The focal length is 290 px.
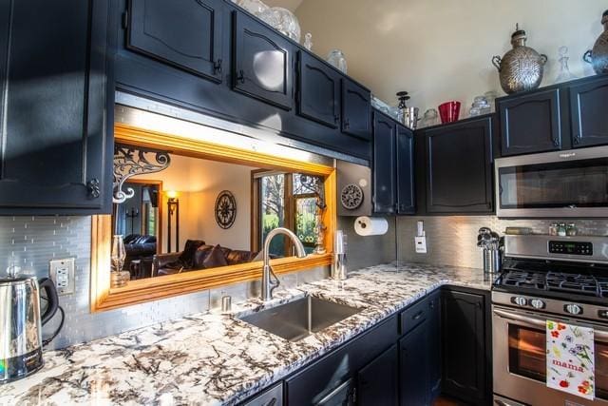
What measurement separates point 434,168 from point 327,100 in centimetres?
137

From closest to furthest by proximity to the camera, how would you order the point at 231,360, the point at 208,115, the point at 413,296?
the point at 231,360 → the point at 208,115 → the point at 413,296

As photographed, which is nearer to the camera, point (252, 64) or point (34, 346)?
point (34, 346)

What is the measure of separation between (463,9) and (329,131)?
7.01 ft

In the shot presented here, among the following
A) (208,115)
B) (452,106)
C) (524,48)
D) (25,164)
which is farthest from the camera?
(452,106)

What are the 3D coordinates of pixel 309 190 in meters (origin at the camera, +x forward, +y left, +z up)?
(2.32, -0.04, 0.10)

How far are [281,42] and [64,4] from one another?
0.90 metres

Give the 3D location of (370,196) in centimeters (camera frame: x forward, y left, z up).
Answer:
(212, -48, 5)

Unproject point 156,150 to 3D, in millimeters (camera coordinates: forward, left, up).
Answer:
(1275, 643, 227)

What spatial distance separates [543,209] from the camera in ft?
6.69

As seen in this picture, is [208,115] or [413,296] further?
[413,296]

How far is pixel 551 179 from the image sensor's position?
2.04 meters

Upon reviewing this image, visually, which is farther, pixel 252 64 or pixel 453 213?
pixel 453 213

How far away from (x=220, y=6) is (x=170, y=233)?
1870 millimetres

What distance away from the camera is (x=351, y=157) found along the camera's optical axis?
6.57ft

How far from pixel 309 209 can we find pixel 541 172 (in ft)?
5.55

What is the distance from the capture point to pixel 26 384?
809 millimetres

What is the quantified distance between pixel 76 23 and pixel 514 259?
9.49 feet

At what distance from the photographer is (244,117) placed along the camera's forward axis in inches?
51.3

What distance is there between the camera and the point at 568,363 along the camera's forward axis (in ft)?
5.30

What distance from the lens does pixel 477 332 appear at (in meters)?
2.02

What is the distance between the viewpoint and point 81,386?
2.64 feet

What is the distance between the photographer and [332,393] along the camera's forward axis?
1153 mm
